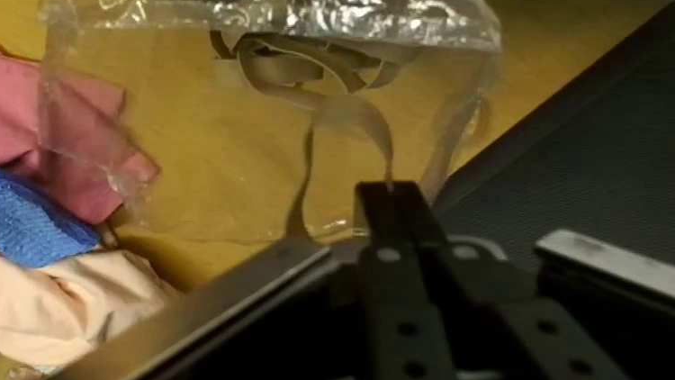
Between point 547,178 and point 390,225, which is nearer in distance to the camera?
point 390,225

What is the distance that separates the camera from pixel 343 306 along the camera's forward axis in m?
0.123

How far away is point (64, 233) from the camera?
48.4cm

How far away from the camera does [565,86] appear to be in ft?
1.633

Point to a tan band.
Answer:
(353, 112)

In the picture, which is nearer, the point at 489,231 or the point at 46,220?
the point at 46,220

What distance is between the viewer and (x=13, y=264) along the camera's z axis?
523mm

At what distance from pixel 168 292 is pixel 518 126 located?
1.075 feet

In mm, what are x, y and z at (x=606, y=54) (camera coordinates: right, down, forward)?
(189, -96, 483)

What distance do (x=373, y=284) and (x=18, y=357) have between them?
0.556 metres

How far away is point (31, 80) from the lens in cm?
45.4

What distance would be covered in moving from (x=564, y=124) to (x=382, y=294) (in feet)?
1.452

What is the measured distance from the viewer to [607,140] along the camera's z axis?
48.6 cm

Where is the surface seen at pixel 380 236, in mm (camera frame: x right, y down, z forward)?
(8, 9, 133)

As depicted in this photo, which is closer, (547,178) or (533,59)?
(533,59)

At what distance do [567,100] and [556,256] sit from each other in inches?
16.04

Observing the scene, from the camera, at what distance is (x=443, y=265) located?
12.5 centimetres

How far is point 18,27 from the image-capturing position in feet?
1.453
